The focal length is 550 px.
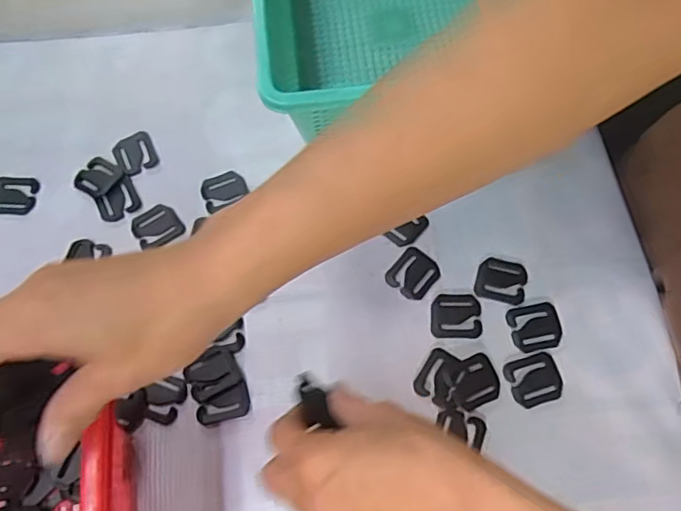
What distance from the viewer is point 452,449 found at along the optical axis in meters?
0.25

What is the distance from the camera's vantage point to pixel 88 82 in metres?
0.52

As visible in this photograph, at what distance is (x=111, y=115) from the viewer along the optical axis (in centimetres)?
50.4

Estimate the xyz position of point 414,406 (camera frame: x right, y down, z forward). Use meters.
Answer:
(0.055, 0.112, 0.408)

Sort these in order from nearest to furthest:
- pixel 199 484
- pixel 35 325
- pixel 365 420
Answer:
pixel 35 325 → pixel 365 420 → pixel 199 484

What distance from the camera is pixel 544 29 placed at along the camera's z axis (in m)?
0.23

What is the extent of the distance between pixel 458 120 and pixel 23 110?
17.53 inches

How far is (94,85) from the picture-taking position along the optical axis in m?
0.52

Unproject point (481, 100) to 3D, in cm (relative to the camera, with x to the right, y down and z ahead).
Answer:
(6.0, -6.6, 23.5)

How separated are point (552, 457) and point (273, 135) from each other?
0.35 m

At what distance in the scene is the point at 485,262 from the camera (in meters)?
0.45

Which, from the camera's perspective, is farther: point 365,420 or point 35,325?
point 365,420

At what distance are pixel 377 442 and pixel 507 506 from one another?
6.2 centimetres

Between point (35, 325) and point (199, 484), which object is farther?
point (199, 484)

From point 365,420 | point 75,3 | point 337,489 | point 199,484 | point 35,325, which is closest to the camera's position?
point 35,325

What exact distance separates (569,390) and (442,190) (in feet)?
0.78

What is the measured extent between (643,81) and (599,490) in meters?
0.28

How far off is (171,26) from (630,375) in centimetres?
52.0

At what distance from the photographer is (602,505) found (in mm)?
378

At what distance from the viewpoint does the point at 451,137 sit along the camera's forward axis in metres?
0.24

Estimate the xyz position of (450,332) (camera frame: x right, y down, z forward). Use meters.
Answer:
(0.085, 0.060, 0.427)

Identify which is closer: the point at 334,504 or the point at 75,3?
the point at 334,504

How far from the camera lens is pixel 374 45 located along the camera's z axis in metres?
0.53
